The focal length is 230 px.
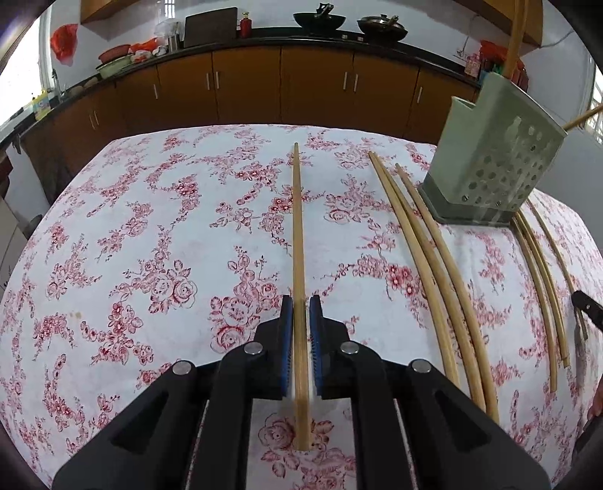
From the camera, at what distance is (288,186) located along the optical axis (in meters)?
0.20

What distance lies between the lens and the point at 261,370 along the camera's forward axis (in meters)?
0.07

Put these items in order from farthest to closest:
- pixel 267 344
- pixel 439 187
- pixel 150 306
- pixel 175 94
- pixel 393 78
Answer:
pixel 175 94
pixel 393 78
pixel 439 187
pixel 150 306
pixel 267 344

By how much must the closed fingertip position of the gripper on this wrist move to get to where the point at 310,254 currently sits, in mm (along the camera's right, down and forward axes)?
(7, -28, 26)

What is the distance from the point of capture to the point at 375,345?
118 mm

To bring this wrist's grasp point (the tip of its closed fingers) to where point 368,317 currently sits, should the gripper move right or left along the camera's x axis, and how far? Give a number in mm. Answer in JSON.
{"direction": "right", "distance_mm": 40}

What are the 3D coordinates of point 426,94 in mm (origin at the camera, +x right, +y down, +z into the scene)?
(724, -875, 990)

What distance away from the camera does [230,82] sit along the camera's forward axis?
1.02 metres

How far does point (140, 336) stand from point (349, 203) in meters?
0.18

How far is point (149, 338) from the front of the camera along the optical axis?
109 millimetres

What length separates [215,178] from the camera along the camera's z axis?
20.5cm

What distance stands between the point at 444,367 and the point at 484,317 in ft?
0.18

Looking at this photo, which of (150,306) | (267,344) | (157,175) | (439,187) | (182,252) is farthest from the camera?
(157,175)

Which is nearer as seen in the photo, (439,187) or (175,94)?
(439,187)

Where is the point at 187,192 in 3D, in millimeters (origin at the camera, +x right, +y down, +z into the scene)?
(-104, -49, 192)

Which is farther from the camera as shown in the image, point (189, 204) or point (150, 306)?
point (189, 204)

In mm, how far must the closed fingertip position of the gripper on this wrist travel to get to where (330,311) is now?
18

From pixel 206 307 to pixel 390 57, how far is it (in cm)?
137.5

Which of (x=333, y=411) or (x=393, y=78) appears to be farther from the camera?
(x=393, y=78)

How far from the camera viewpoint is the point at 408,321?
127 millimetres

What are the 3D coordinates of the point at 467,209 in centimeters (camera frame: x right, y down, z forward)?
(15.7, -3.4, 17.6)

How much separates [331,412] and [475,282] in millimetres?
145

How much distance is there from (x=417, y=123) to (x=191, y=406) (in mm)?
1544

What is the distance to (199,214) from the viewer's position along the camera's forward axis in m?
0.17

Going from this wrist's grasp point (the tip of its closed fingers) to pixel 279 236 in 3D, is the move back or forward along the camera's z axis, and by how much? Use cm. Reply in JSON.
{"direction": "forward", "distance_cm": 3.4}

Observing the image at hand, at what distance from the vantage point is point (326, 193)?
0.20 m

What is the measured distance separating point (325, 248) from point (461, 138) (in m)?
0.14
